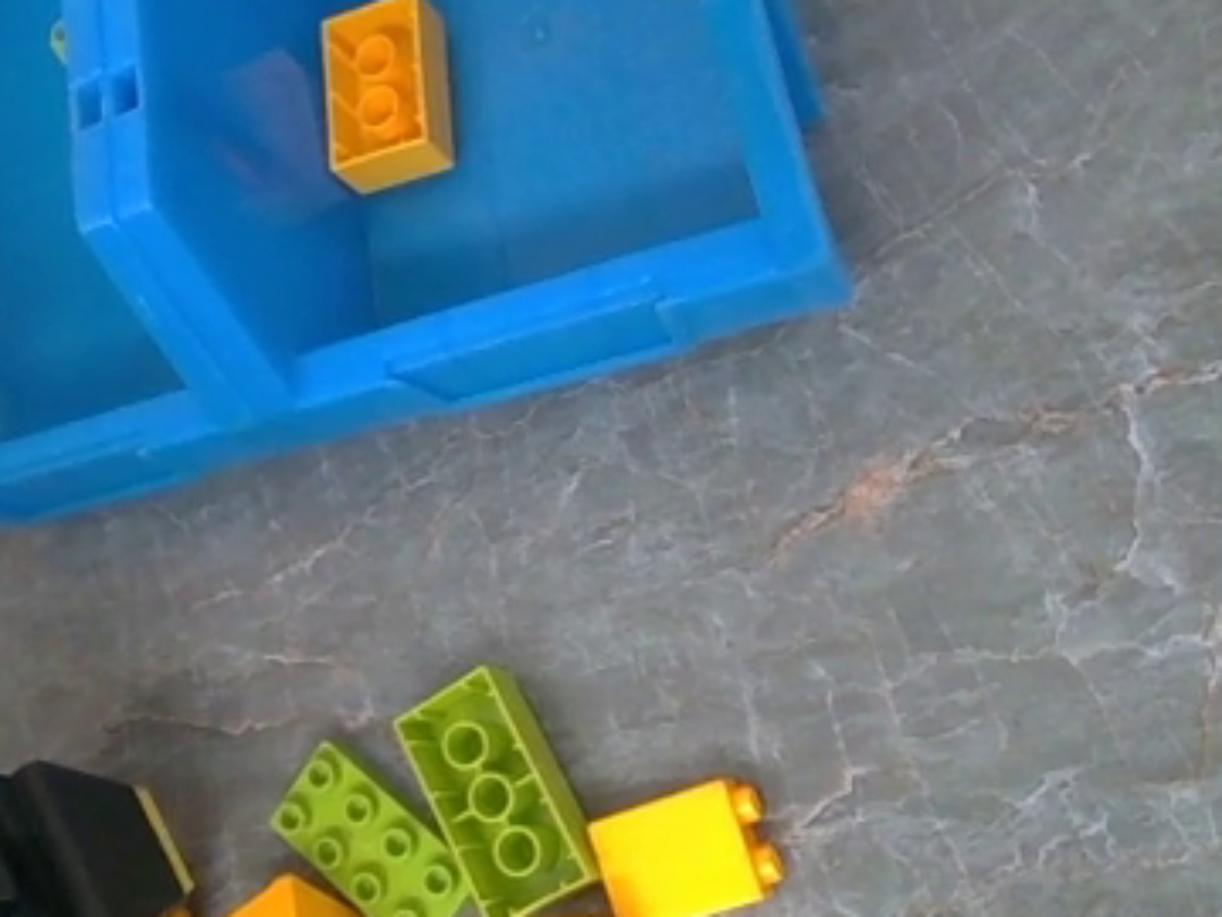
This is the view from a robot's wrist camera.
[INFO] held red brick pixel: not in view
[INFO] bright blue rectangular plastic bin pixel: (x=453, y=324)
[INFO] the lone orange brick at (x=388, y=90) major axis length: 5.4 centimeters
